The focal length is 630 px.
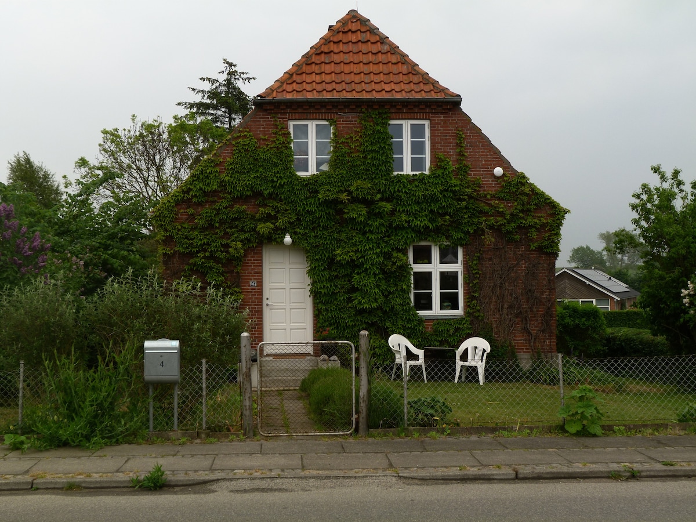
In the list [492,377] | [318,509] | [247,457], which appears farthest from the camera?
[492,377]

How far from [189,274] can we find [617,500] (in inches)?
395

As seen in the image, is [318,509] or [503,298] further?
[503,298]

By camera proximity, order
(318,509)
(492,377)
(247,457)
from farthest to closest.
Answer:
1. (492,377)
2. (247,457)
3. (318,509)

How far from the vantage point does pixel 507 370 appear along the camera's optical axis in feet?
45.2

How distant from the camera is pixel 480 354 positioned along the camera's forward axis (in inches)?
539

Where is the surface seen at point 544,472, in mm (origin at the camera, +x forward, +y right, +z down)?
(6895, 2149, 2307)

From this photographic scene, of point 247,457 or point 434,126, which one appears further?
point 434,126

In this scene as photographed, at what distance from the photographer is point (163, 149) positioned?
33.3 meters

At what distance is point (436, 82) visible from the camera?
48.0 feet

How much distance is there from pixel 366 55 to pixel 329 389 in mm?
9114

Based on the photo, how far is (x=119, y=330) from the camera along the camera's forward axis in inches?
351

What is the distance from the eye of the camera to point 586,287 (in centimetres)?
4831

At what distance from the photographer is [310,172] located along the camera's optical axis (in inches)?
557

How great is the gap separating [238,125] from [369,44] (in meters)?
3.83

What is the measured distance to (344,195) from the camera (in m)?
13.8

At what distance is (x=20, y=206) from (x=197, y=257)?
367 cm

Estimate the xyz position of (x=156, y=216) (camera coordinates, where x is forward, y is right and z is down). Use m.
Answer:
(13.88, -4.21, -0.99)

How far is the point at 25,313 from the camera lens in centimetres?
889

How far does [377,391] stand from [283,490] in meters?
2.43

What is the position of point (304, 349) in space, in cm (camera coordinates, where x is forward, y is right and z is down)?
(1384, -95, 194)

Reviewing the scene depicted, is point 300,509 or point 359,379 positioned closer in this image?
point 300,509

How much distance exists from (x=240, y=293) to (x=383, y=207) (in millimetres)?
3645
